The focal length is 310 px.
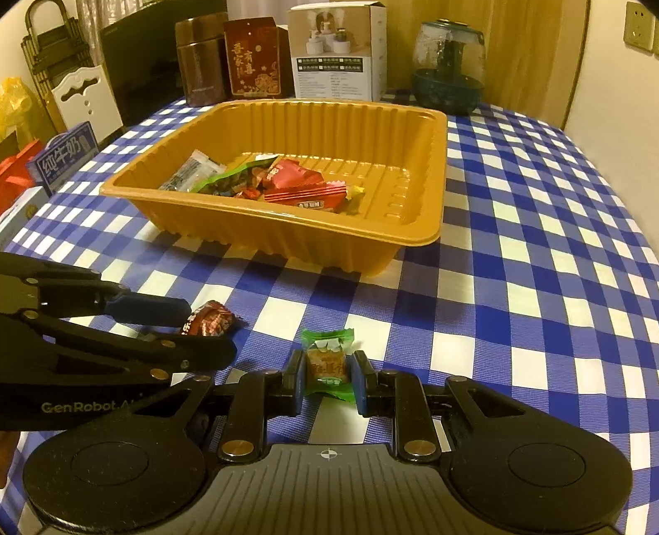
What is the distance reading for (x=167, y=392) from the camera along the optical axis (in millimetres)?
74

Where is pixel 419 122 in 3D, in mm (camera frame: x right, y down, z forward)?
(91, -147, 282)

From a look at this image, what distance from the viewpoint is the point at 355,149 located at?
0.322m

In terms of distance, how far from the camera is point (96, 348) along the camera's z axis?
3.23 inches

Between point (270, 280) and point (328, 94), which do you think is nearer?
point (270, 280)

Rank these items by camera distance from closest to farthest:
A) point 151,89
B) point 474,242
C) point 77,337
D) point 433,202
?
1. point 77,337
2. point 433,202
3. point 474,242
4. point 151,89

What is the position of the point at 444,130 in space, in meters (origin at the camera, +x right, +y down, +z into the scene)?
(0.100, -0.120, 0.240)

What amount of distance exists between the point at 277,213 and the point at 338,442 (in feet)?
0.408

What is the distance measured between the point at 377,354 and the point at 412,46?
0.572 metres

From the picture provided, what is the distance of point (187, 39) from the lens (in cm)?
42.6

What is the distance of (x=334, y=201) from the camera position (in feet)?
0.614

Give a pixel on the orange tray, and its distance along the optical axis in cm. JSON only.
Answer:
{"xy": [412, 242], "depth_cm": 14.6}

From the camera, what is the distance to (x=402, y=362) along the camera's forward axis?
0.171m

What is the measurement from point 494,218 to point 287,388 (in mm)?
255

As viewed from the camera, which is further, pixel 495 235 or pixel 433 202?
pixel 495 235

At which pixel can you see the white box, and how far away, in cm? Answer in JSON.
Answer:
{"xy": [335, 59], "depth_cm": 40.9}

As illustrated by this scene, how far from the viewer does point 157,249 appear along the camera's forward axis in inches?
9.75

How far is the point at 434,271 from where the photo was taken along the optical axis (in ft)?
0.716

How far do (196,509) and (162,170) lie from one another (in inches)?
12.09
